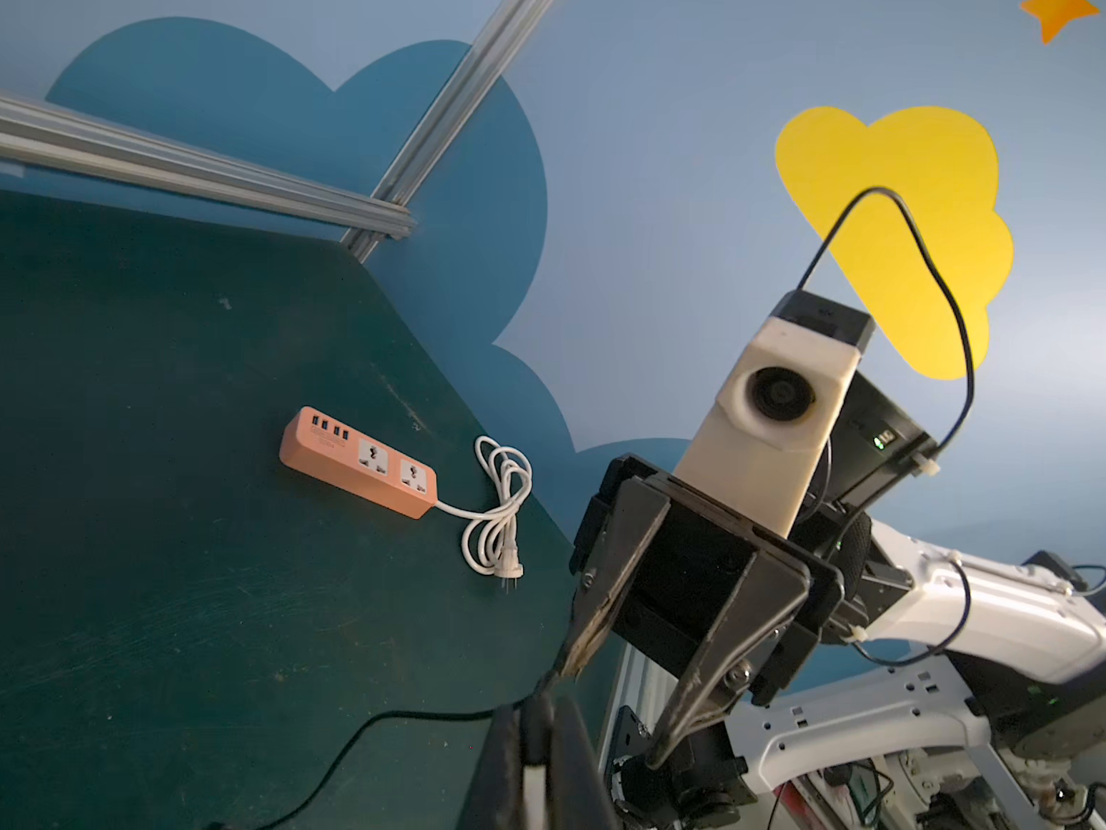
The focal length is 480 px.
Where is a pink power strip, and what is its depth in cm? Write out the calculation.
Position in the image: (357, 463)
Endpoints: (285, 429), (435, 504)
Size in the image = √((435 - 285)² + (504 - 429)²) = 168 px
Real size ≈ 15.5 cm
Distance = focal length · real size / size in the image = 480 · 15.5 / 168 = 44.3 cm
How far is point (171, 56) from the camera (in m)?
0.40
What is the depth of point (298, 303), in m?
0.56
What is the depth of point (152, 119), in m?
0.42
